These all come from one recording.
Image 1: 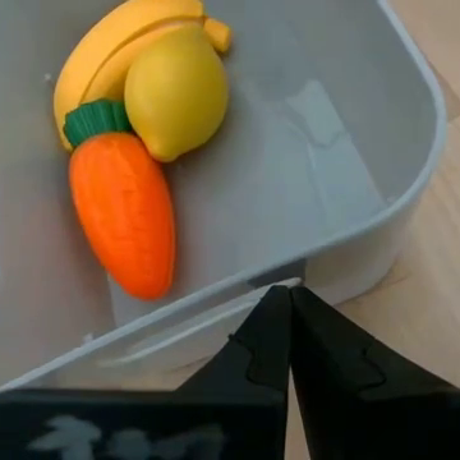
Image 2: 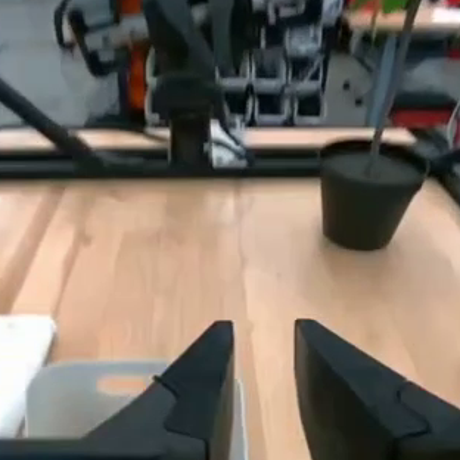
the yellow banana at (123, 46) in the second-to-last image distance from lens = 17.6 centimetres
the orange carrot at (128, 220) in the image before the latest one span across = 3.5 centimetres
